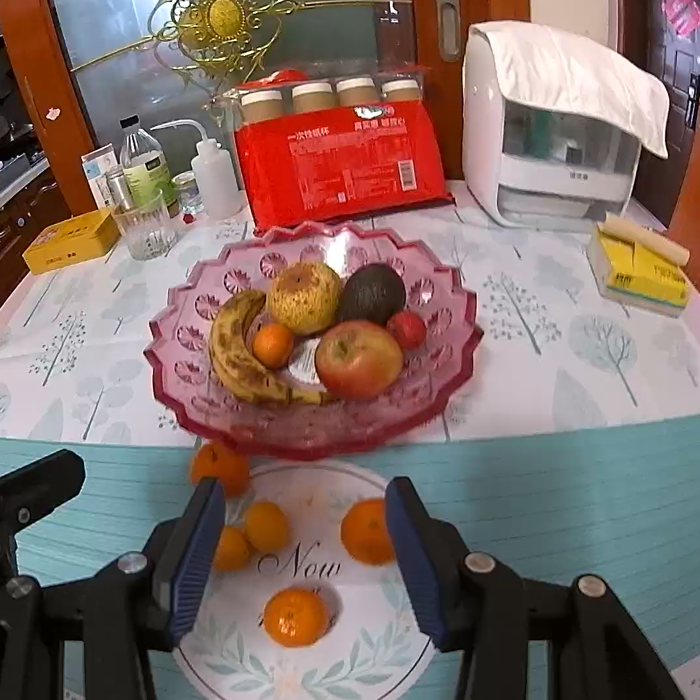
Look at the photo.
Is the red apple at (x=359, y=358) too wide for a parallel gripper with a 130 millimeters stroke?
=> no
how far and which way, in camera directions (left/right, up/down, forward/back), is the red apple at (x=359, y=358) from the avocado at (x=373, y=293)? I need it in millimetres.
=> 19 millimeters left, 58 millimeters down, 40 millimeters back
